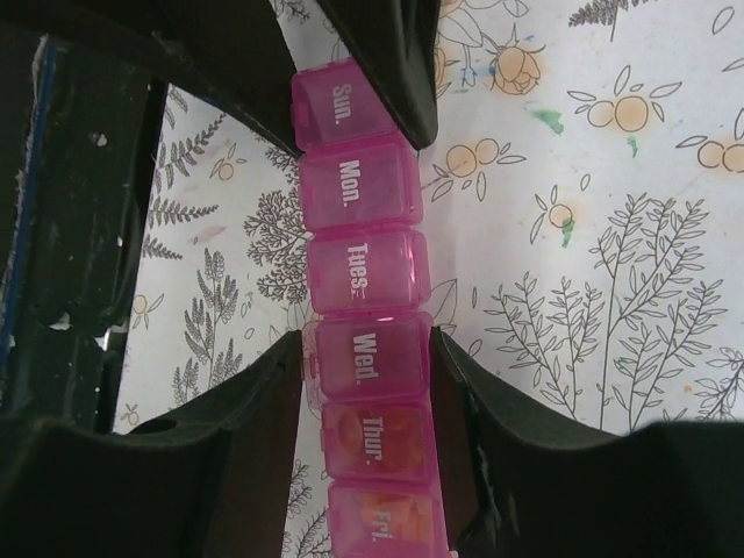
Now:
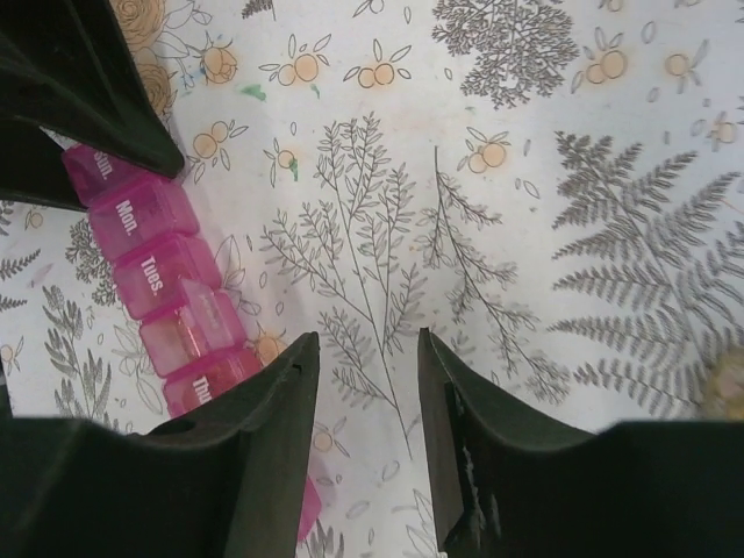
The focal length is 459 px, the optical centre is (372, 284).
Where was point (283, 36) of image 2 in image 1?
[614, 64]
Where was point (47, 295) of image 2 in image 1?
[206, 260]
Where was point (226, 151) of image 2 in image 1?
[485, 178]
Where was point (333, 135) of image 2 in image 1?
[635, 209]
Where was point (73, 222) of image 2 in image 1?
[267, 189]
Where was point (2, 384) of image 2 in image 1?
[123, 335]
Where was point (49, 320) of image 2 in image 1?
[199, 288]
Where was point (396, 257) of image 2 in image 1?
[663, 392]
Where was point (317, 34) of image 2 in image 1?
[663, 76]
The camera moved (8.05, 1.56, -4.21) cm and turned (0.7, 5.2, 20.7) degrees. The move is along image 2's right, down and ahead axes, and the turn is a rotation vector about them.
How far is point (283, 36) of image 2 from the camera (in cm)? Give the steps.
In image 1: (614, 64)
Lens distortion: small
Corrected for the turn = (614, 64) rotated by (-0.7, -5.2, -20.7) degrees = (476, 17)
Disparity in x = 476 - 283 = 193 px
Pixels from centre = 476 - 372 = 104 px
Depth = (focal length * move right - pixels from centre * move ahead) / disparity = (459 * 8.05 - 104 * (-4.21)) / 193 = (3694.95 - (-437.84)) / 193 = 4132.79 / 193 = 21.4 cm
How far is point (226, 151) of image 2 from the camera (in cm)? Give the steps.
In image 1: (485, 178)
Lens distortion: small
Corrected for the turn = (485, 178) rotated by (-0.7, -5.2, -20.7) degrees = (400, 160)
Disparity in x = 400 - 226 = 174 px
Pixels from centre = 400 - 372 = 28 px
Depth = (focal length * move right - pixels from centre * move ahead) / disparity = (459 * 8.05 - 28 * (-4.21)) / 174 = (3694.95 - (-117.88)) / 174 = 3812.83 / 174 = 21.9 cm
